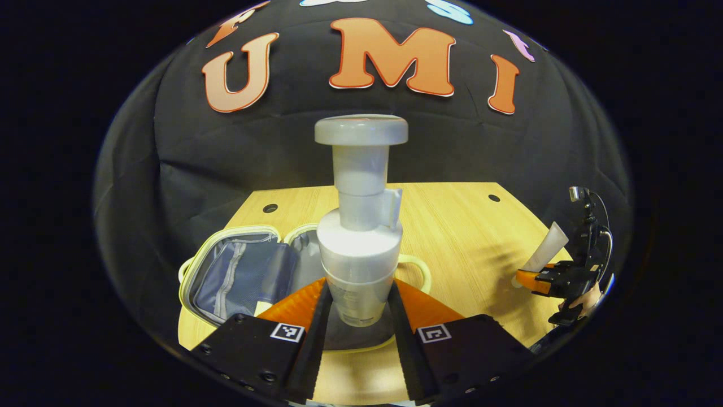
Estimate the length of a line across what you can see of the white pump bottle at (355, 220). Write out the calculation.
Actual size ≈ 4.2 cm
Edge pixels: (320, 220), (399, 220)
Size in pixels = 399 - 320 = 79 px
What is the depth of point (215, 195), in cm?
61.4
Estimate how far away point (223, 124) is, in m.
0.42
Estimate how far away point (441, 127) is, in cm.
50.4
